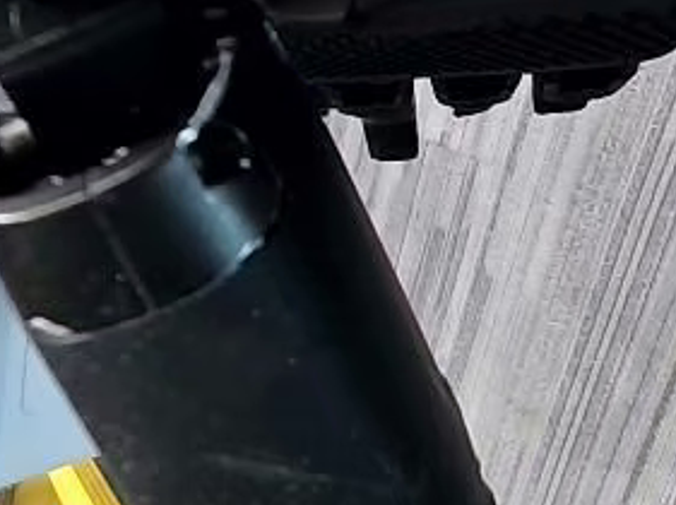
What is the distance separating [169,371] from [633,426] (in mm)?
758

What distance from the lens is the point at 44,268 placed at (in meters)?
0.07

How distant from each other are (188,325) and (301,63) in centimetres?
3.0

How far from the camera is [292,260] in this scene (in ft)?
0.23

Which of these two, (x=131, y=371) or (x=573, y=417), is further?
(x=573, y=417)

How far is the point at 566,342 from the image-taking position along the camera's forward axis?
0.80 metres

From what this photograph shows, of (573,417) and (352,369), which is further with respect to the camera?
(573,417)

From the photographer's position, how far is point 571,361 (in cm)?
79.1

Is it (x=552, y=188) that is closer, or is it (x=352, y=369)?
(x=352, y=369)

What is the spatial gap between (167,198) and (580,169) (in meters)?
0.77

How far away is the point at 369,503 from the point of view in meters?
0.08

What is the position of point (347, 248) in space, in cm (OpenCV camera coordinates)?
(0.1, 0.0, 7.4)

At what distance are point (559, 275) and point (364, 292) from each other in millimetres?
767

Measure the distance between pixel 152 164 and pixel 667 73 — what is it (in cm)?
73.7

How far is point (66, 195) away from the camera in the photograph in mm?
63

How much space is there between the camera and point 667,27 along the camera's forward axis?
0.07m

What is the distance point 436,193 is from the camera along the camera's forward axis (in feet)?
3.12

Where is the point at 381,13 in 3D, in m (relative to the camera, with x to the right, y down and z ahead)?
(0.004, -0.022, 0.067)

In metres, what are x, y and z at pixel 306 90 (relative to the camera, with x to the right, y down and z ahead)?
(-0.003, -0.016, 0.072)

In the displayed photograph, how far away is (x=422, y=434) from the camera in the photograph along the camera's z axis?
0.257 feet
